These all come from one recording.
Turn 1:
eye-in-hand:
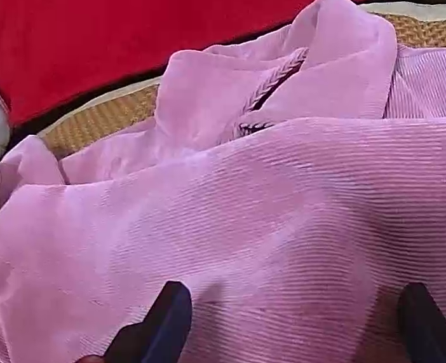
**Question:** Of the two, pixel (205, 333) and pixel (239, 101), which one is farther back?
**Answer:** Looks like pixel (239, 101).

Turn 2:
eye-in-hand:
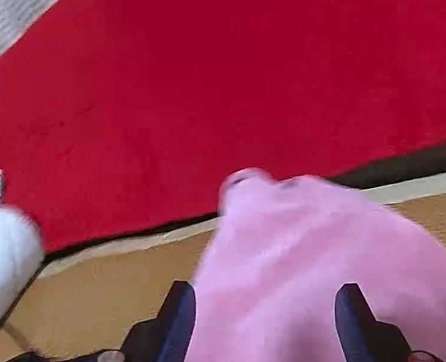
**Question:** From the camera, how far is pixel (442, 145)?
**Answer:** I'd estimate 40.1cm.

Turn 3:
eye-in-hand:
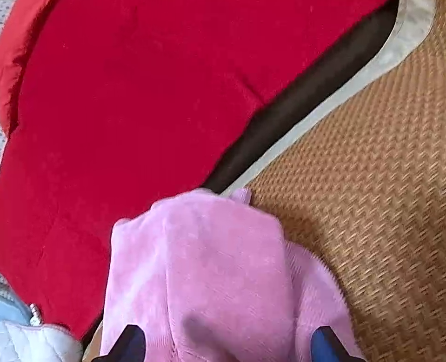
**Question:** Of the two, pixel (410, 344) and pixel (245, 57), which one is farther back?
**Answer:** Pixel (245, 57) is deeper.

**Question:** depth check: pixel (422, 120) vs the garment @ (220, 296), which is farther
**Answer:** Looks like pixel (422, 120).

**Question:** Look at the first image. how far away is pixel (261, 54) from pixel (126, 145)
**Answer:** Just about 11.3cm.

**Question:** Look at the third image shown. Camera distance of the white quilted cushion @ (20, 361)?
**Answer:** The depth is 68.4cm.

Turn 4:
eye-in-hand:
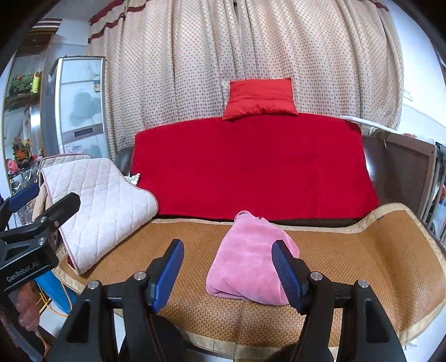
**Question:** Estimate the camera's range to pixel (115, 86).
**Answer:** Its depth is about 105.5cm.

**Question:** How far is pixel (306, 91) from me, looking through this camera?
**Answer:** Its depth is about 89.0cm.

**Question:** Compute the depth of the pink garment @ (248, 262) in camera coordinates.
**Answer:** 40.1cm from the camera.

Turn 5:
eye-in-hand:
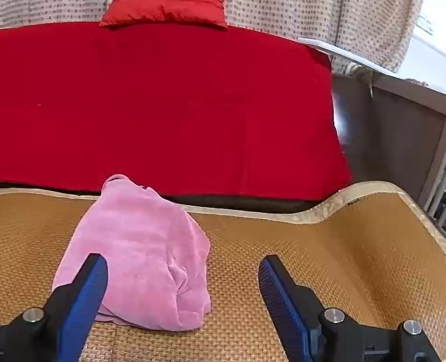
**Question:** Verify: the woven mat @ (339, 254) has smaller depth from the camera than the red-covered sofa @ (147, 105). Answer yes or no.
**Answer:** yes

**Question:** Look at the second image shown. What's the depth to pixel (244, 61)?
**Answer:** Estimated at 52.3cm.

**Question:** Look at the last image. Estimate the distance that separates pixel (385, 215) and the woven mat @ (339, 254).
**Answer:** It's about 16.3cm.

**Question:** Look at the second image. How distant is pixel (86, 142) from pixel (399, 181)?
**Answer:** Close to 56.6cm.

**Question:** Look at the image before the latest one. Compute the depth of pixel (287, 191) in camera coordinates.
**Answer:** 73.8cm.

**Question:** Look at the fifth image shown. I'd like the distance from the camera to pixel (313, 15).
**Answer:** I'd say 103.0cm.

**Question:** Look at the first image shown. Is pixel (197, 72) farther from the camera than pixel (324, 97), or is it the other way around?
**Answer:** Pixel (197, 72) lies farther out.

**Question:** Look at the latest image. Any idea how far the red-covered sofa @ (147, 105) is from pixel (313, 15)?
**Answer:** Best guess: 81.2cm.

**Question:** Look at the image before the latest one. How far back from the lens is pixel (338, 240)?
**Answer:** 54.6cm, roughly.

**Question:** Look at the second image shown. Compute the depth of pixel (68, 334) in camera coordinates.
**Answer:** The depth is 45.6cm.

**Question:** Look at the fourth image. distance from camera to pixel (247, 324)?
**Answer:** About 31.8cm from the camera.

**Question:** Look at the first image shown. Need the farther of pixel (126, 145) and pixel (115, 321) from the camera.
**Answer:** Pixel (126, 145) is further.

